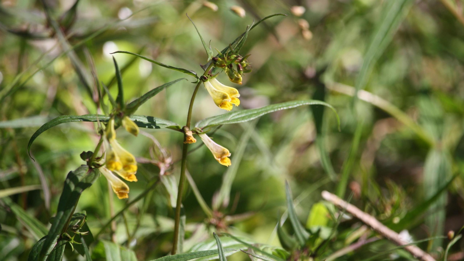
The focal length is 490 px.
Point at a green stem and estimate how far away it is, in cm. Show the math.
Position in the image: (183, 164)
Edges: (172, 253), (211, 62)
Span in the image = sqrt((211 - 172)^2 + (253 - 62)^2) = 195 px
Physical span ≈ 6.9 cm
Distance from the camera = focal length * physical span / span in the image = 490 * 6.9 / 195 = 17.3 cm
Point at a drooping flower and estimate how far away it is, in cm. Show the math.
Position in the image: (118, 155)
Edges: (108, 121), (129, 180)
Span in the image = sqrt((129 - 108)^2 + (180 - 121)^2) = 63 px
Physical span ≈ 1.9 cm
Distance from the camera = focal length * physical span / span in the image = 490 * 1.9 / 63 = 14.8 cm
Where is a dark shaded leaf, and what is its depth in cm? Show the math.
Position in the image: (68, 205)
Edges: (41, 259), (87, 166)
Span in the image = sqrt((87 - 41)^2 + (259 - 166)^2) = 104 px
Physical span ≈ 3.2 cm
Distance from the camera = focal length * physical span / span in the image = 490 * 3.2 / 104 = 15.1 cm
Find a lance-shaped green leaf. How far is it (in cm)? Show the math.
Position in the image: (104, 118)
Edges: (34, 132), (175, 122)
Span in the image = sqrt((175 - 34)^2 + (132 - 122)^2) = 141 px
Physical span ≈ 4.7 cm
Distance from the camera = focal length * physical span / span in the image = 490 * 4.7 / 141 = 16.3 cm
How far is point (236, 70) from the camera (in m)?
0.163
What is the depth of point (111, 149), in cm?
15.1
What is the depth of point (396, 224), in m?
0.223
